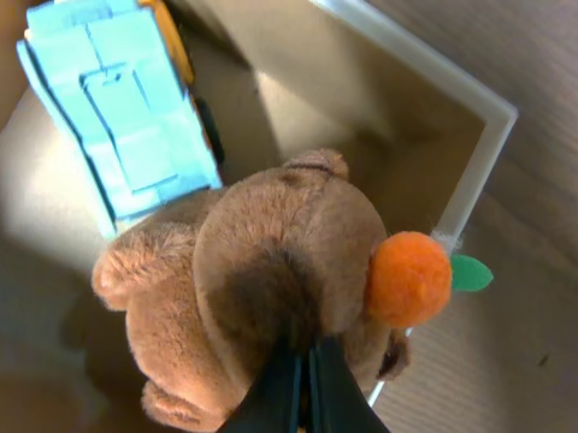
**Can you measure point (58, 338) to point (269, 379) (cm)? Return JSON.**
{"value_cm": 18.1}

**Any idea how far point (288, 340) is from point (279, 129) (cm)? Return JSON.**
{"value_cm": 15.5}

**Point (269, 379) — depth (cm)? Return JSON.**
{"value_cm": 6.6}

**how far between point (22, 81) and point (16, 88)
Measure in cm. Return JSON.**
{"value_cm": 0.5}

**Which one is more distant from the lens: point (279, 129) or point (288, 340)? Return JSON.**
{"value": "point (279, 129)"}

